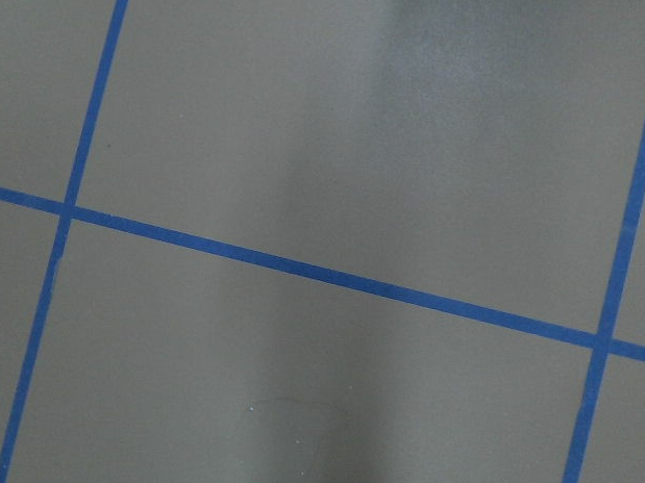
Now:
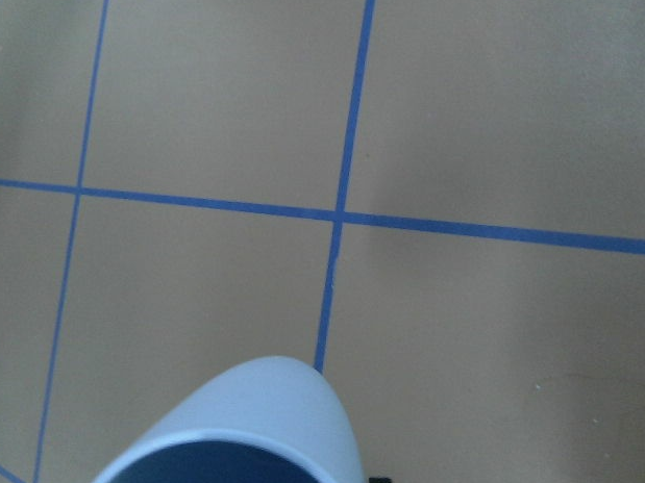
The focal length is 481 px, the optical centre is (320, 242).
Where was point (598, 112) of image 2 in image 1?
[349, 94]
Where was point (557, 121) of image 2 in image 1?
[311, 94]
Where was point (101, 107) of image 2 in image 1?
out of view
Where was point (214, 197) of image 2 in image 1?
out of view
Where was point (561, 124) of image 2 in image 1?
[313, 98]
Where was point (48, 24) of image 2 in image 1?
out of view
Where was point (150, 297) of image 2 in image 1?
out of view
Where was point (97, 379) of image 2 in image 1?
out of view
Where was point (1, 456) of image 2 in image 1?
out of view
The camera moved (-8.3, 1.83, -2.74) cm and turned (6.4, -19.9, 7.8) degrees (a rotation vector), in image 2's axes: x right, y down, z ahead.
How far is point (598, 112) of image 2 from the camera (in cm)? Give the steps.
In image 1: (349, 94)
Lens distortion: small
Corrected for the turn = (349, 94) rotated by (-6.4, 19.9, -7.8) degrees = (505, 128)
Disparity in x = 505 − 598 = -93 px
Pixels from centre = 505 − 320 = 185 px
Depth = (focal length × move right − pixels from centre × move ahead) / disparity = (481 × (-8.3) − 185 × (-2.74)) / (-93) = (-3992.3 − (-506.9)) / (-93) = -3485.4 / (-93) = 37.5 cm
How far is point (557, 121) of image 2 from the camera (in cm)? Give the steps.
In image 1: (311, 94)
Lens distortion: small
Corrected for the turn = (311, 94) rotated by (-6.4, 19.9, -7.8) degrees = (464, 137)
Disparity in x = 464 − 557 = -93 px
Pixels from centre = 464 − 320 = 144 px
Depth = (focal length × move right − pixels from centre × move ahead) / disparity = (481 × (-8.3) − 144 × (-2.74)) / (-93) = (-3992.3 − (-394.56)) / (-93) = -3597.74 / (-93) = 38.7 cm
